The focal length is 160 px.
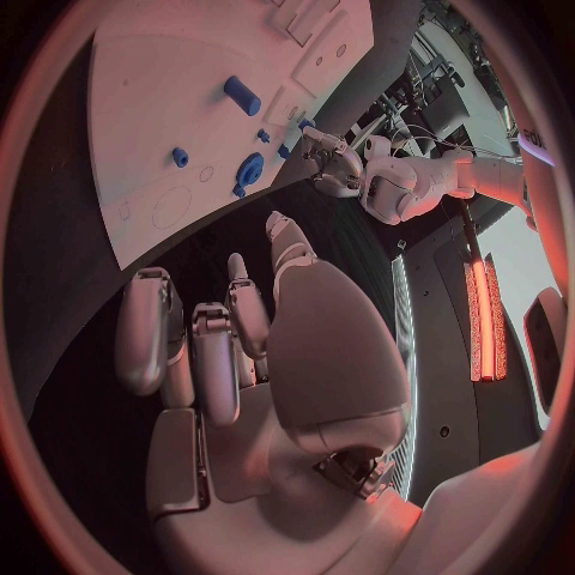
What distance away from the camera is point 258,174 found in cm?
27.7

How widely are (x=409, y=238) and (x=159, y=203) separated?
3093 millimetres

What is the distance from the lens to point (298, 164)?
0.471 m

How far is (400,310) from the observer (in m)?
1.703

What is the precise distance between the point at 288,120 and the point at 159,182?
0.716 ft

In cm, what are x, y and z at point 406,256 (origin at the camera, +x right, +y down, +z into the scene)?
(202.1, -39.4, 217.6)

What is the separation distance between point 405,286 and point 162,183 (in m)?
2.515

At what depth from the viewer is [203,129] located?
12.2cm

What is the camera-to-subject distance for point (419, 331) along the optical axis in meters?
1.321

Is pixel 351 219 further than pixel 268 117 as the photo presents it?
Yes

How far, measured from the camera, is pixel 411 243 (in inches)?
86.20

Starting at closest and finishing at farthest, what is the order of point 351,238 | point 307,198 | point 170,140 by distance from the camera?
1. point 170,140
2. point 307,198
3. point 351,238

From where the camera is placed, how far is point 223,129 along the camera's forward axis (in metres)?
0.147

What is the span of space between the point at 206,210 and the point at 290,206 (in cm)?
87.8

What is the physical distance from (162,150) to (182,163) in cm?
2.3

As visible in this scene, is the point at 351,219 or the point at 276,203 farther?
the point at 351,219

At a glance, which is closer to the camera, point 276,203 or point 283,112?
point 283,112

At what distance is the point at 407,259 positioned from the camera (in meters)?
2.130

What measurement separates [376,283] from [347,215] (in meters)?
0.712

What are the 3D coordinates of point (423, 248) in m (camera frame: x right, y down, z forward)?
(2.198, -0.483, 1.943)

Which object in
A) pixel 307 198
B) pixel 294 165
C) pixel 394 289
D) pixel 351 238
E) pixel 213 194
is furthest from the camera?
pixel 394 289

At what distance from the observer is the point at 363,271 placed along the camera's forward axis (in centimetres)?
151.0

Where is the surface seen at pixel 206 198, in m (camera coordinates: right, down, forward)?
(-0.127, -0.118, 0.236)
